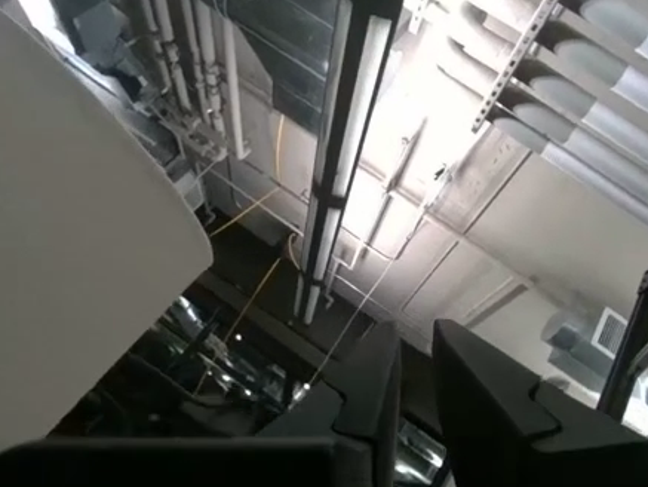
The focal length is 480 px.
Question: Can you tell how far pixel (200, 30) is from the camera in centimeters?
Answer: Looks like 327 cm.

Question: Check which of pixel (92, 233) and pixel (108, 360) is farther from the camera.
Answer: Pixel (108, 360) lies farther out.

Question: please estimate depth for pixel (169, 342)
I need it in centimeters.
Answer: 501 cm, roughly.

Question: In terms of distance to the camera, which is greater: pixel (312, 278) or pixel (587, 288)?
Answer: Pixel (312, 278) is further.

Question: Can you tell if pixel (197, 361) is more than 200 cm away from the camera? (yes/no)
Answer: Yes.

Question: Estimate the true distance between pixel (108, 360) and pixel (200, 30). I need it in centimeters.
Answer: Straight line: 346 cm.

Question: In three-dimensional space, how far apart are pixel (587, 288) and pixel (92, 233) in centimeters?
Answer: The distance is about 295 cm.

